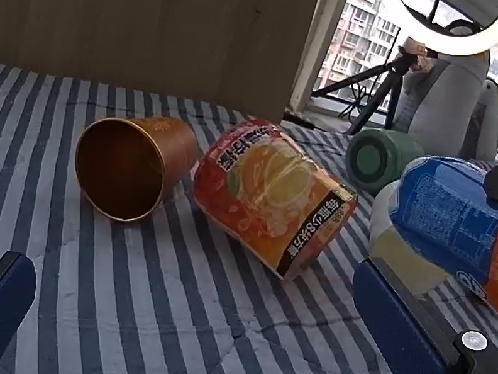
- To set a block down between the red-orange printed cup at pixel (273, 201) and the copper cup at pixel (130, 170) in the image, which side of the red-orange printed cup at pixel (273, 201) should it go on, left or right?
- Left
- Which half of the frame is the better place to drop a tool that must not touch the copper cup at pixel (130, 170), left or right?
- Right
